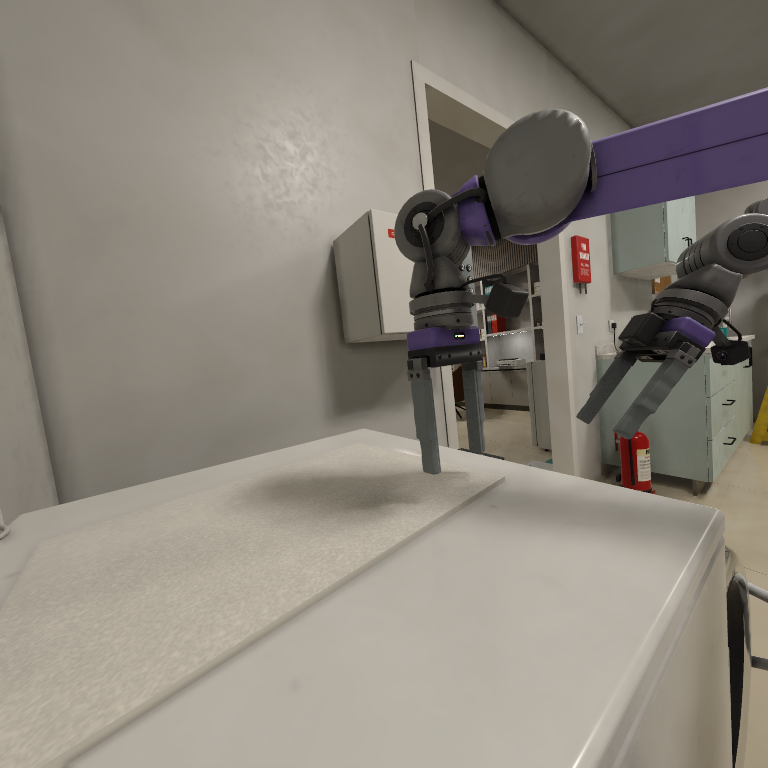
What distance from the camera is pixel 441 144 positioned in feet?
8.276

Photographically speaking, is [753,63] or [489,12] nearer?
[489,12]

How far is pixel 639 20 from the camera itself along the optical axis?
1697mm

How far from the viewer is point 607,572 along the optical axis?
0.679 ft

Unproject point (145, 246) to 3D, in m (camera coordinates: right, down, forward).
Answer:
(-0.576, -0.332, 0.745)

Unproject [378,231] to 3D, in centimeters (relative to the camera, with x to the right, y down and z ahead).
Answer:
(-1.5, -41.7, 84.3)

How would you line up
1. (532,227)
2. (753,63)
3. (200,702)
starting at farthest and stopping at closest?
(753,63) > (532,227) > (200,702)

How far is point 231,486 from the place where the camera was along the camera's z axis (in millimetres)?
433

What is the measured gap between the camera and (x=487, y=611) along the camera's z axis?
187mm

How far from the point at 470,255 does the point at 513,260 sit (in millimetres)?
3984

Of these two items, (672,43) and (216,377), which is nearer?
(216,377)

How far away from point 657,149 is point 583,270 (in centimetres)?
210.3

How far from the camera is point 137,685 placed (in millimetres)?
158

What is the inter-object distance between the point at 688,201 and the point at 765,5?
3.273 ft

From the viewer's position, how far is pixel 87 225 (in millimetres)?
687

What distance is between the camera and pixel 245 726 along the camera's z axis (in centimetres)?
14.0

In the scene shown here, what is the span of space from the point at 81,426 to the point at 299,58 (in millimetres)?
1215

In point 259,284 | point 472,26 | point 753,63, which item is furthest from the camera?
point 753,63

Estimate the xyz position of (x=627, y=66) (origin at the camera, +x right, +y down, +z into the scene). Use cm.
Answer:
(156.5, -204.0, 198.1)

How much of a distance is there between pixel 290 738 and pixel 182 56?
1279mm

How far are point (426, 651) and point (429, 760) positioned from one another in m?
0.045

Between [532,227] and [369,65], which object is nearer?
[532,227]

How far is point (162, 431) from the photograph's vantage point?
0.764 metres
